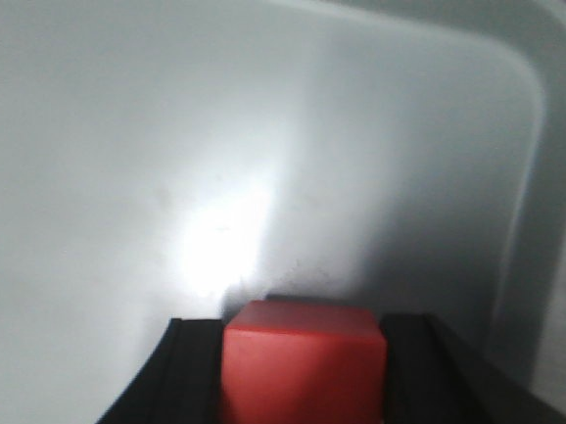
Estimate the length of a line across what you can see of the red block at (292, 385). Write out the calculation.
True size ≈ 3.2 cm
Edge pixels: (222, 385), (382, 385)
Apparent size = 382 - 222 = 160 px
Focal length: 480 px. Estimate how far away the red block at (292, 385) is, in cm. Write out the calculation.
Depth = focal length × true size / apparent size = 480 × 3.2 / 160 = 9.6 cm
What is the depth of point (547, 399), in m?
0.151
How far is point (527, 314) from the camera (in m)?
0.142
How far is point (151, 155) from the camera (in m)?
0.158
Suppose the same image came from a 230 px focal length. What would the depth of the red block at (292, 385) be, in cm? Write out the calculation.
Depth = focal length × true size / apparent size = 230 × 3.2 / 160 = 4.6 cm
